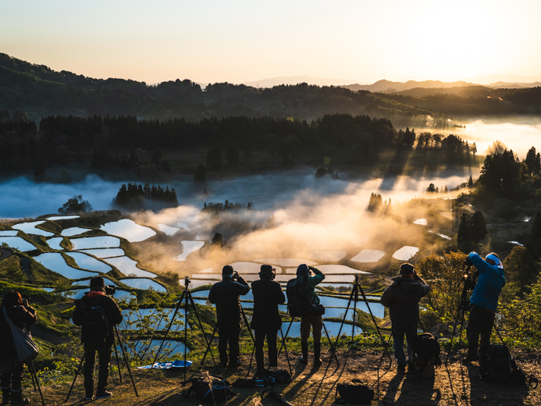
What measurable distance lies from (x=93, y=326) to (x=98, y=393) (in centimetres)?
209

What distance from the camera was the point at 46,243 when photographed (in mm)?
64335

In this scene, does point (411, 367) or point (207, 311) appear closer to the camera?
point (411, 367)

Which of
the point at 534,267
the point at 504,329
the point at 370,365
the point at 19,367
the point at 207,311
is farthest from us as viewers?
the point at 534,267

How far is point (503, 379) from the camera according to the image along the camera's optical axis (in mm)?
11179

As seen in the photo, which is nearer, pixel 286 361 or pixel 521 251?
pixel 286 361

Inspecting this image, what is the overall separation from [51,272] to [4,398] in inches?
1698

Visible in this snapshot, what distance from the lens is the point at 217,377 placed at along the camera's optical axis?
11674 millimetres

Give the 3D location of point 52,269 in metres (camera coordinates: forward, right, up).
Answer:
(51.22, -26.54, -8.15)

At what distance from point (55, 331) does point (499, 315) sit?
3320 cm

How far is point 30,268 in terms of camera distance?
48.3 meters

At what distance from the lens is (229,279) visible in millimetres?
12554

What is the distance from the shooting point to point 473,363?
13.0 m

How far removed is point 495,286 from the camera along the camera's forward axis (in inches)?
472

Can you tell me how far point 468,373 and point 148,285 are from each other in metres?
42.3

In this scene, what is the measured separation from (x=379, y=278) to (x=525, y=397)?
64.7m

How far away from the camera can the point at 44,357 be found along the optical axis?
22.5 meters

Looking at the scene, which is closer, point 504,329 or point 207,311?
point 504,329

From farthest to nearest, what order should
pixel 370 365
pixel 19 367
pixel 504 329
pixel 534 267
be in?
pixel 534 267
pixel 504 329
pixel 370 365
pixel 19 367

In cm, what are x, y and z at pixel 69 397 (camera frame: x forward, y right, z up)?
(1144, -548, -528)

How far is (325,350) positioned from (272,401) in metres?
6.11

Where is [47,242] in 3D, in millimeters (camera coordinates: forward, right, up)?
(65391, -34740, -6151)

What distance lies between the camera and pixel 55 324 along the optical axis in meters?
28.5
